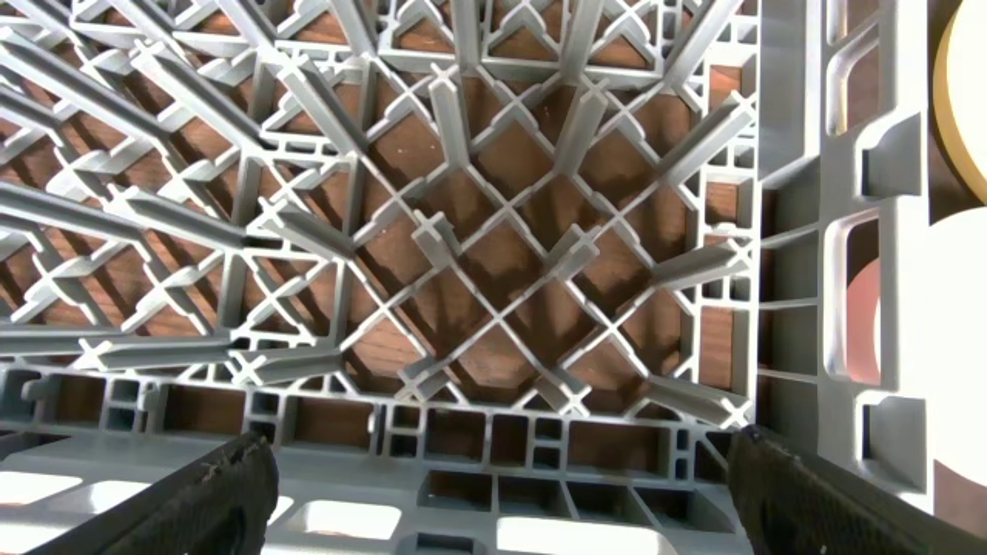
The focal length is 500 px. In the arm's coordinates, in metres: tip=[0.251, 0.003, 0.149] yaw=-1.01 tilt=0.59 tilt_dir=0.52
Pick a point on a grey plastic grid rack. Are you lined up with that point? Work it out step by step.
Grey plastic grid rack: pixel (773, 144)
Going straight down, the gripper lands at: (487, 389)
Gap right in the picture ~ 0.138 m
Gap up in the picture ~ 0.119 m
Picture right, in the arm's axes = (cos(yaw), sin(yaw)) = (cos(-1.01), sin(-1.01)) = (0.532, -0.847)
Picture up, in the arm's axes = (-sin(yaw), cos(yaw)) = (0.847, 0.532)
Move = gap right * picture right + gap up * picture up = 0.138 * (0.532, -0.847) + 0.119 * (0.847, 0.532) = (0.174, -0.054) m
New position = tip + move = (0.251, 0.003) + (0.174, -0.054) = (0.425, -0.051) m
Length of the move = sqrt(0.174**2 + (-0.054)**2) = 0.182 m
Lined up (within 0.02 m)? 0.182 >= 0.02, so no
